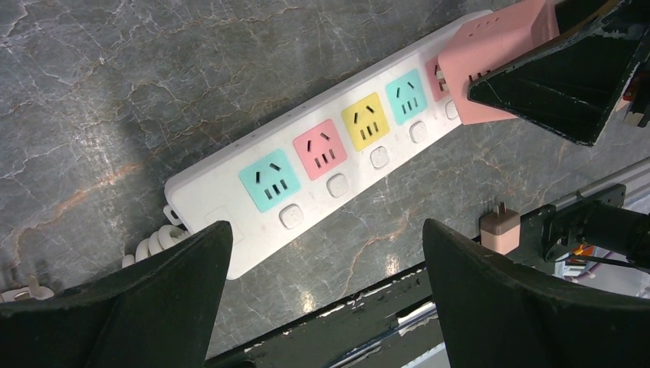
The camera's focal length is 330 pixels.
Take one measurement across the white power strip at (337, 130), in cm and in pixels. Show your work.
True size ~ 7.9 cm
Edges: (318, 96), (369, 185)
Size in the image = sqrt((369 - 318)**2 + (185 - 96)**2) = 103 px
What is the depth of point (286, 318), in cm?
29.3
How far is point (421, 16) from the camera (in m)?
0.284
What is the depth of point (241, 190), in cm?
21.6
